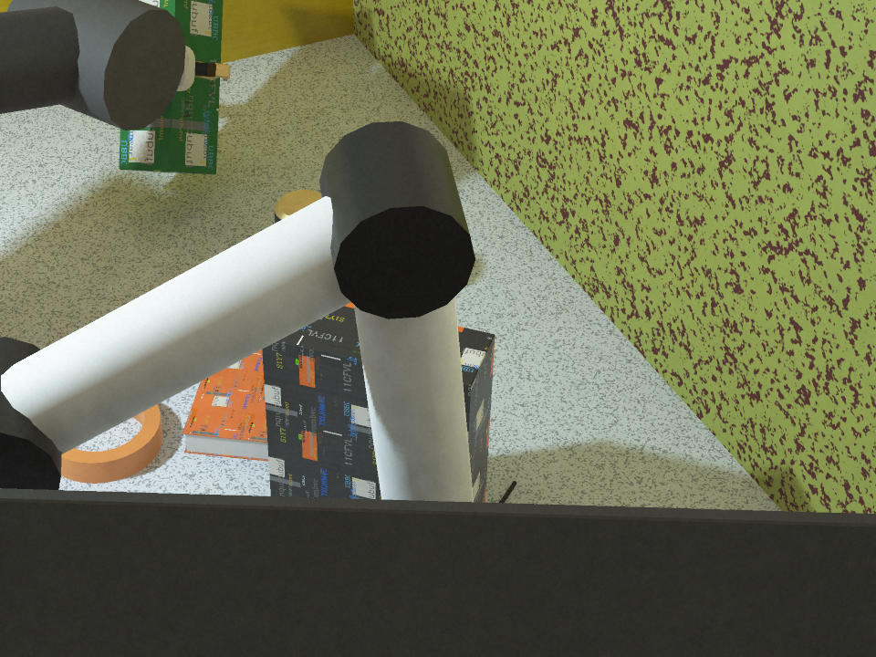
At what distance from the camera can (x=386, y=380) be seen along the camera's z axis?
0.967 metres

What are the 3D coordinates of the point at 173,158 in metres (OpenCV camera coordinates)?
(-0.262, -0.169, 1.637)

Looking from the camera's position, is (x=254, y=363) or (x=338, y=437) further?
(x=254, y=363)

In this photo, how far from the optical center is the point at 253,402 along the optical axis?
4.752ft

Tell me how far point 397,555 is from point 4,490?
176 millimetres

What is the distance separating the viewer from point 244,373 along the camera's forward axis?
1.478 metres

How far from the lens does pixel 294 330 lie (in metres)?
0.936

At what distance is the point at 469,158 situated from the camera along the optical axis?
1.784 m

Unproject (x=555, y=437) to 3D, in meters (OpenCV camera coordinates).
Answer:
(0.103, 0.096, 1.457)

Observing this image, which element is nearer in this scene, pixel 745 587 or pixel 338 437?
pixel 745 587

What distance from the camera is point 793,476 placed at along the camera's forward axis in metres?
1.363

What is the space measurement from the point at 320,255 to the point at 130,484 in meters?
0.562

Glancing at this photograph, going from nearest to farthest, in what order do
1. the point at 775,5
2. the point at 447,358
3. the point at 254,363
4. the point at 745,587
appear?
the point at 745,587 → the point at 447,358 → the point at 775,5 → the point at 254,363

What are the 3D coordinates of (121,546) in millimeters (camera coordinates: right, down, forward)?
(-142, 98, 742)

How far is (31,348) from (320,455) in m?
0.349

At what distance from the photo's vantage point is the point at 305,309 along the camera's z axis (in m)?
0.917

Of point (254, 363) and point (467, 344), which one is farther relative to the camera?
point (254, 363)

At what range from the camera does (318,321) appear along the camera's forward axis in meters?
1.243

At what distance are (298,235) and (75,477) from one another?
571 mm

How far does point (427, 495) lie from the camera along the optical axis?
1026mm

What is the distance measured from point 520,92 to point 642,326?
0.896 ft

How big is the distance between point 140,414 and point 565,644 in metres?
0.746

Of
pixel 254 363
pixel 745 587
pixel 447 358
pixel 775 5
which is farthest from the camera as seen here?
pixel 254 363
